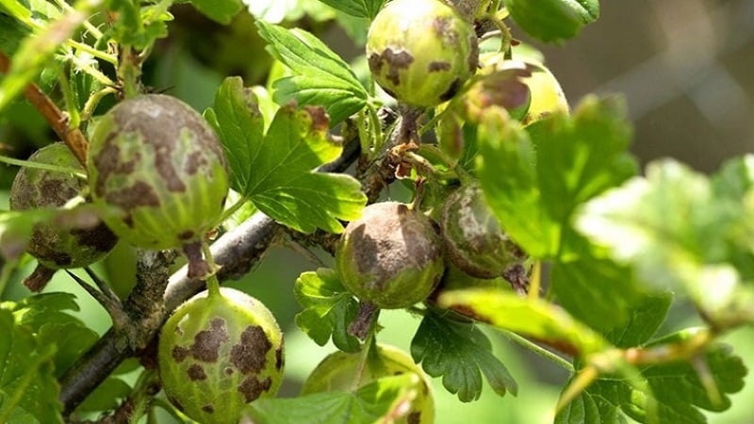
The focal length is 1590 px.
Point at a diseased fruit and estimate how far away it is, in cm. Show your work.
Location: (157, 171)
Edges: (127, 100), (189, 271)
Size in pixels = sqrt((189 - 127)**2 + (271 - 100)**2) = 182 px
True size ~ 2.4 cm
Depth = focal length * true size / size in pixels = 1590 * 2.4 / 182 = 21.0 cm
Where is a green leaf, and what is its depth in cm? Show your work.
Location: (526, 318)
Edges: (443, 293), (607, 346)
Size in pixels = sqrt((607 - 443)**2 + (346 - 293)**2) = 172 px
True size ~ 2.0 cm
Depth = focal length * true size / size in pixels = 1590 * 2.0 / 172 = 18.5 cm
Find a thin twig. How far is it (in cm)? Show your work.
Location: (178, 292)
Edges: (62, 394), (356, 148)
Size in pixels = sqrt((356 - 62)**2 + (394 - 148)**2) = 383 px
True size ~ 6.3 cm
Depth = focal length * true size / size in pixels = 1590 * 6.3 / 383 = 26.2 cm
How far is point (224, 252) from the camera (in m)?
0.267
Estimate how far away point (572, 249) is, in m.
0.199
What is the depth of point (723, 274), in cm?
17.4
